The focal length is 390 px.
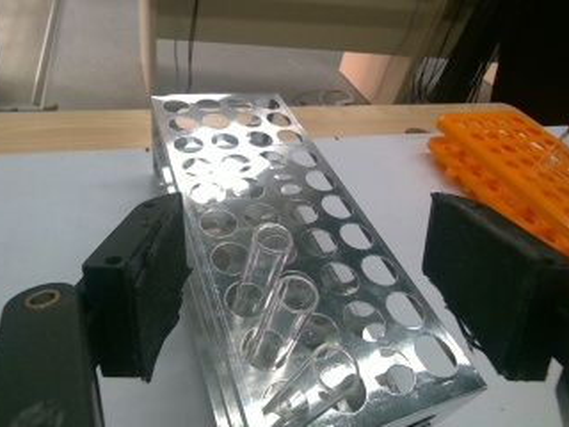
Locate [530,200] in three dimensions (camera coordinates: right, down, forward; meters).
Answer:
(0.206, -0.011, 0.331)

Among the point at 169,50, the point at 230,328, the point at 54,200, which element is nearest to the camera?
the point at 230,328

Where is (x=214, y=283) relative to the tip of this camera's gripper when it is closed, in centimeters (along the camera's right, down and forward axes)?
(-3.5, 2.4, 5.6)

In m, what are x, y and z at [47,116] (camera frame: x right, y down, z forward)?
(-0.244, -0.100, 0.383)

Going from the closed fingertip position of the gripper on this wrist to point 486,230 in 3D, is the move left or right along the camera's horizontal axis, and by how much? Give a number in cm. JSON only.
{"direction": "right", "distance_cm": 3.9}

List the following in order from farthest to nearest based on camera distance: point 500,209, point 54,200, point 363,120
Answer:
point 363,120
point 500,209
point 54,200

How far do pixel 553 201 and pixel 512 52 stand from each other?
126.1cm

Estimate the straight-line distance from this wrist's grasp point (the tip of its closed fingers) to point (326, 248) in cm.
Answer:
8.8

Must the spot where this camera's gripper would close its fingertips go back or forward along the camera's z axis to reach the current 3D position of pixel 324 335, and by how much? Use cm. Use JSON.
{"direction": "forward", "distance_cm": 4.9}

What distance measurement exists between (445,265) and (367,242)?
0.112 m

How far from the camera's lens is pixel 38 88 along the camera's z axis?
1.582 meters

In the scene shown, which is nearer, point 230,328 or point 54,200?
point 230,328

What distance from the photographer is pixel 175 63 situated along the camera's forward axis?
1469 millimetres

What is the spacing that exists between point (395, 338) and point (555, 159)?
325 millimetres

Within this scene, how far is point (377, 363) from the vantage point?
159 mm

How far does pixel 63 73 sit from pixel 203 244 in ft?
6.304

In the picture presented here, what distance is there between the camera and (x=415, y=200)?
374mm

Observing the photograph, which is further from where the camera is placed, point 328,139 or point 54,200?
point 328,139

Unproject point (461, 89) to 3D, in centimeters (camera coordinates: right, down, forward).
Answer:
(65.4, -45.8, 145.6)

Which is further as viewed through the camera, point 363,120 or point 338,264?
point 363,120

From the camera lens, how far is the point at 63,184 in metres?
0.294

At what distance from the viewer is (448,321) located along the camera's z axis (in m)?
0.277

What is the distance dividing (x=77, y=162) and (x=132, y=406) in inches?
8.23

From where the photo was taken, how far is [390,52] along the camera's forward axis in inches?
64.59

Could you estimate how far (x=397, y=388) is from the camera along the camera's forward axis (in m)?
0.153

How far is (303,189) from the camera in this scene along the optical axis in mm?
230

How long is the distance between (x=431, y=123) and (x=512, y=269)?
1.672ft
